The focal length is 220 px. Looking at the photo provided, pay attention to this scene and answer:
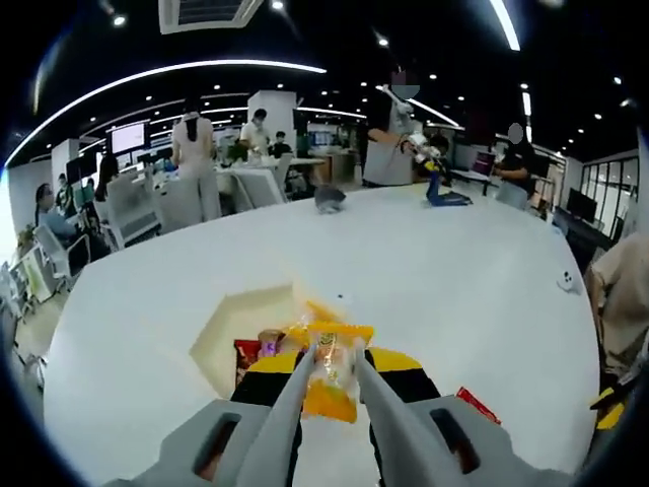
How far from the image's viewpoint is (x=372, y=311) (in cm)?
23.1

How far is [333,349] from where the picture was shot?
118 mm

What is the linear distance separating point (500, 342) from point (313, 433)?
24.5cm

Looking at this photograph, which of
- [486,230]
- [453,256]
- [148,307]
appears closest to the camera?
[148,307]

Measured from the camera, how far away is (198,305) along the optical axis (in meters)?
0.206

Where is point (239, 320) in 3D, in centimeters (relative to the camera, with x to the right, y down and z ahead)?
(-9.4, 7.2, 20.3)

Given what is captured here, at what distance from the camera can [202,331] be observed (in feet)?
0.598

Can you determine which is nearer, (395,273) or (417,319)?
(417,319)

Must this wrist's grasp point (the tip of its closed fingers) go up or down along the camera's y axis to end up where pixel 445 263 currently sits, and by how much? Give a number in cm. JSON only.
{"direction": "up", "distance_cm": 3.0}

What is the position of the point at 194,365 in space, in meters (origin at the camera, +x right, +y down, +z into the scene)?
(-0.127, 0.107, 0.150)

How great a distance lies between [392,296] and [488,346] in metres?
0.145

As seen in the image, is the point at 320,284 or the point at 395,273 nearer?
the point at 320,284

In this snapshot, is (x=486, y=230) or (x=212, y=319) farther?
(x=486, y=230)

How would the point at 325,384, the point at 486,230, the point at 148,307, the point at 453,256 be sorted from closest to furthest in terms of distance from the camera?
the point at 325,384, the point at 148,307, the point at 453,256, the point at 486,230

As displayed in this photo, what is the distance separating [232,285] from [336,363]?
17.7cm

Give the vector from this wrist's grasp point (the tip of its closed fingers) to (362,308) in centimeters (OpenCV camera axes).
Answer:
(3.9, 1.5, 11.0)

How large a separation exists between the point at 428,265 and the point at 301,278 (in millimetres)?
194

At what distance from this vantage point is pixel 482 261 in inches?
13.24

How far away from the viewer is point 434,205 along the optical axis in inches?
20.68

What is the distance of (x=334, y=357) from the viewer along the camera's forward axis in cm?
11.3

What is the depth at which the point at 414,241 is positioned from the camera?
0.359 meters

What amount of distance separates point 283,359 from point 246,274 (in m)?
0.190

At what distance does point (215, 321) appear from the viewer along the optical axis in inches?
7.68

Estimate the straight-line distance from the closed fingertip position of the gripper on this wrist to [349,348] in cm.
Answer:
1.7

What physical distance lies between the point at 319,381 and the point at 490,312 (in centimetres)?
27.1

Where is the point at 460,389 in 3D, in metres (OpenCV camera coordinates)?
(0.129, 0.136, 0.150)

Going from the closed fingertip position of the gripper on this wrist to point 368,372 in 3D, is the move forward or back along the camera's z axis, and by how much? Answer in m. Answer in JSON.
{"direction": "back", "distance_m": 0.046}
